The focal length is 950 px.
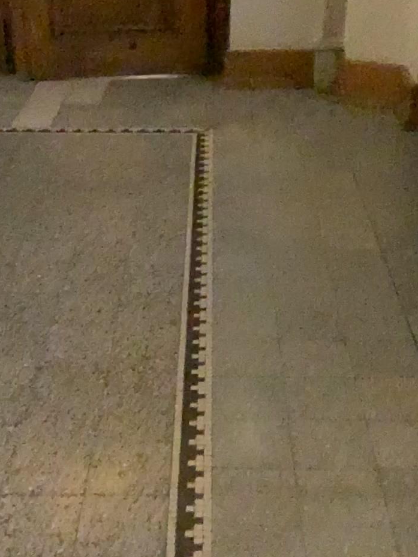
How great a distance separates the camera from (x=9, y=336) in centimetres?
289

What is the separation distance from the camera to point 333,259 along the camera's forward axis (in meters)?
3.34

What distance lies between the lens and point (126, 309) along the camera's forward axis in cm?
304

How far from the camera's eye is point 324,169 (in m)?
4.11

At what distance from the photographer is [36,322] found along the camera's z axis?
2.96 metres

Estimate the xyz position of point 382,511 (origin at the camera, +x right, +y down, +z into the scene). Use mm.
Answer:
(396, 530, 2186)

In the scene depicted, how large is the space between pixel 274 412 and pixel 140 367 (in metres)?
0.43

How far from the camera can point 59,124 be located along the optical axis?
15.4 ft

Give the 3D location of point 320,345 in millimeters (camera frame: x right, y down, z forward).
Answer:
(329, 197, 2834)

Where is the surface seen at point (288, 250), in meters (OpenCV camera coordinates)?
(0.28, -0.10, 3.40)

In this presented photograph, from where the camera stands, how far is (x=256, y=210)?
373 cm

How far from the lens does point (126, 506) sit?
220 cm

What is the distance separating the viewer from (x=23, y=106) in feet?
16.2
